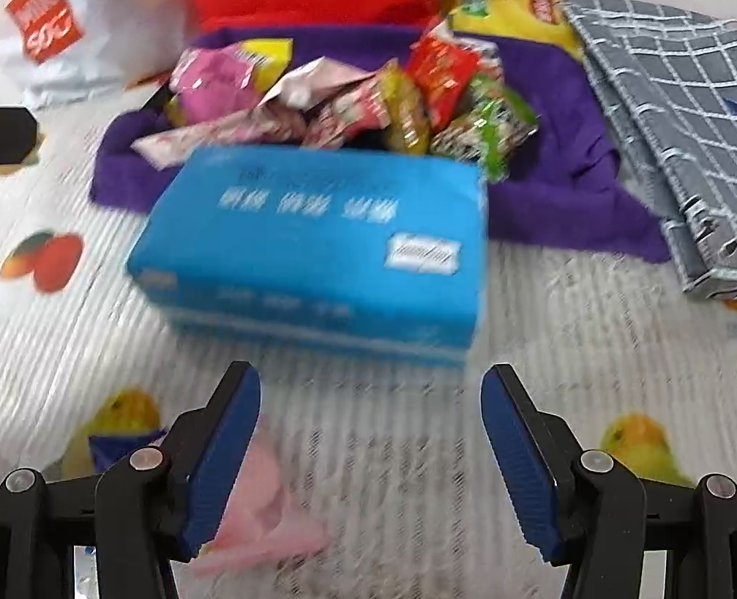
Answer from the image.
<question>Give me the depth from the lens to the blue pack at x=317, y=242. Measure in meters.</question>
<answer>I'd estimate 0.178 m.</answer>
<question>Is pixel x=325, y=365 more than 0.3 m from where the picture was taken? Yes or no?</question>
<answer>No.</answer>
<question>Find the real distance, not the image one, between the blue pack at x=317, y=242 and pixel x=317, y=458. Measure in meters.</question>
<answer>Best guess: 0.093 m.</answer>
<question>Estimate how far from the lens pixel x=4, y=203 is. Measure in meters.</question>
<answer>Roughly 0.296 m from the viewpoint.</answer>
